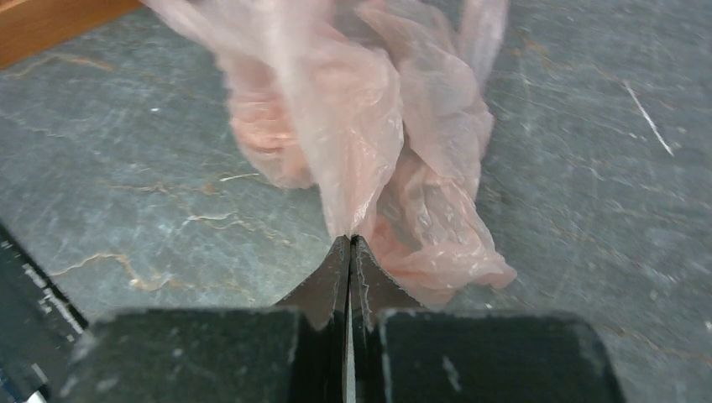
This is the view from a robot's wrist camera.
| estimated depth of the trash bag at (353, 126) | 0.137 meters |
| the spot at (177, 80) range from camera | 0.349 meters |
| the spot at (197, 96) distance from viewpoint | 0.339 meters |
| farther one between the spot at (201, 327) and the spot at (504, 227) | the spot at (504, 227) |
